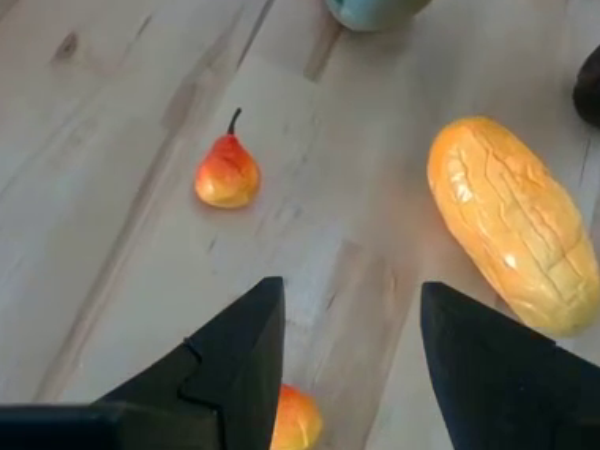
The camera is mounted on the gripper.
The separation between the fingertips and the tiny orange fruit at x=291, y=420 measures 12.0 cm.
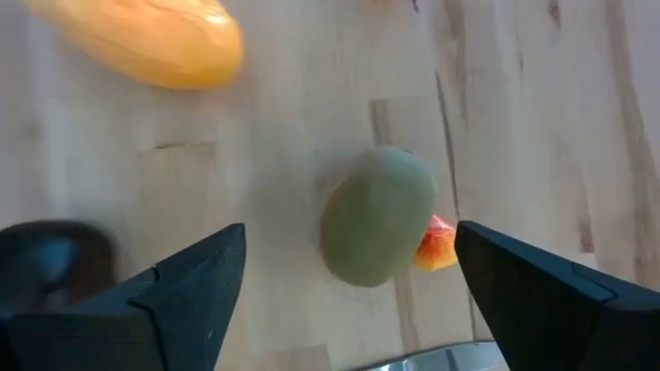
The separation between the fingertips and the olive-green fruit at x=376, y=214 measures 4.1 cm.
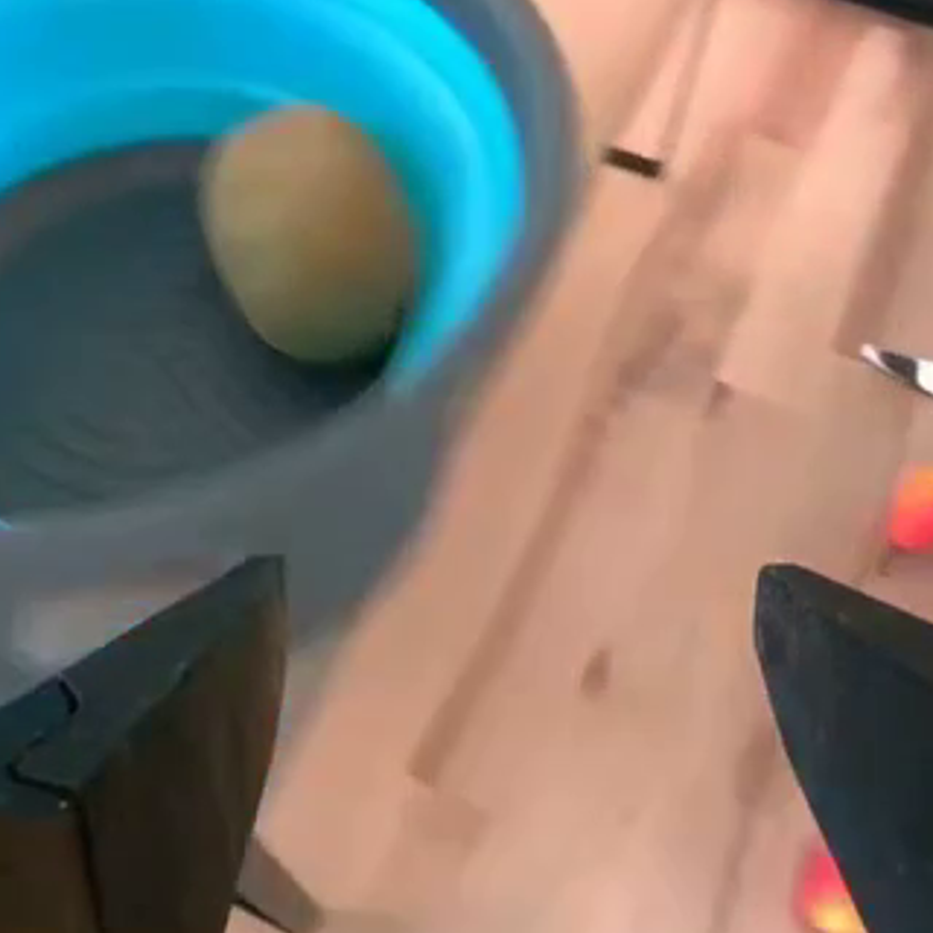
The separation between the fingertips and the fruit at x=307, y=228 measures 13.5 cm.
